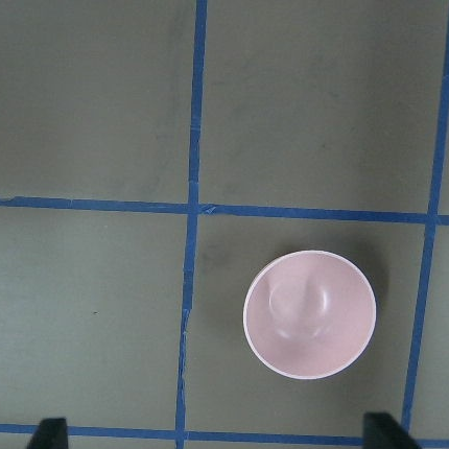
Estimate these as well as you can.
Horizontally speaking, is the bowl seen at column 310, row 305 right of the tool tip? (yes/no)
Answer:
Yes.
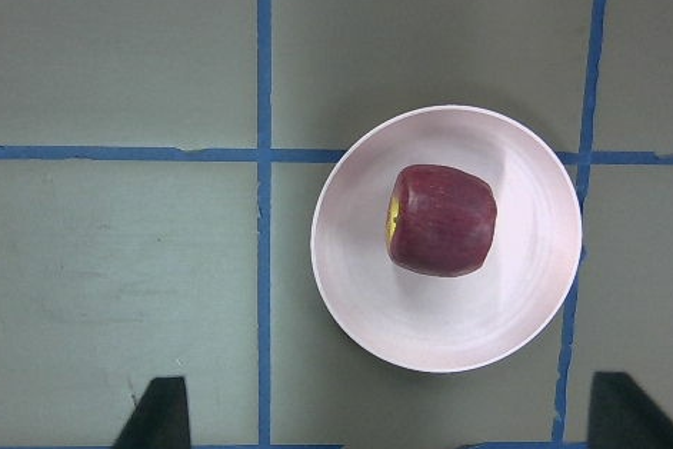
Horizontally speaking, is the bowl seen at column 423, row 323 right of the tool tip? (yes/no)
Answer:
Yes.
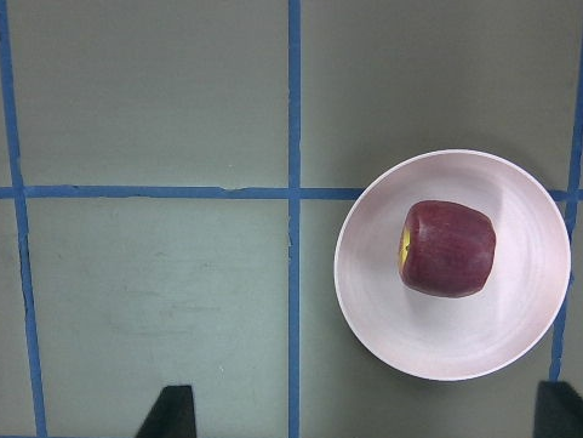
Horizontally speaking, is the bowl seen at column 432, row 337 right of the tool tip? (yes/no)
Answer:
Yes.
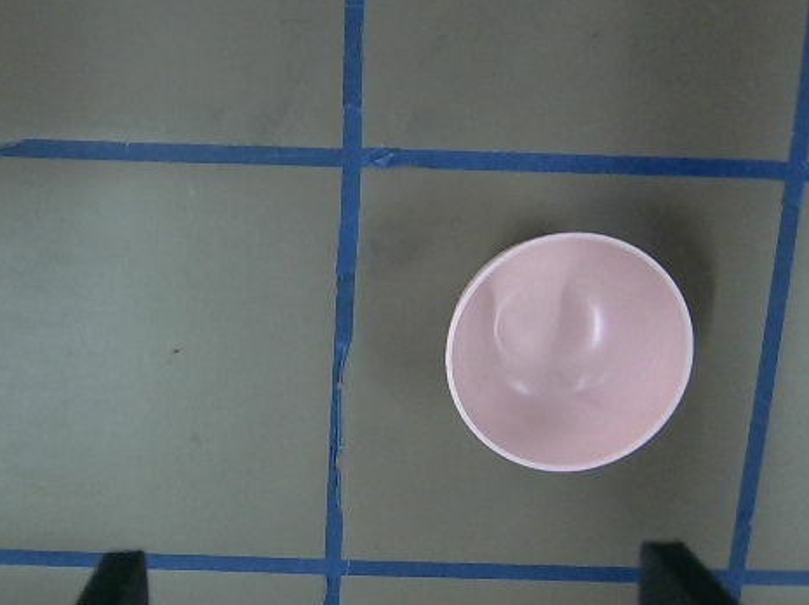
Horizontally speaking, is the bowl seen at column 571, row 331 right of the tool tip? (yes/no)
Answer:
Yes.
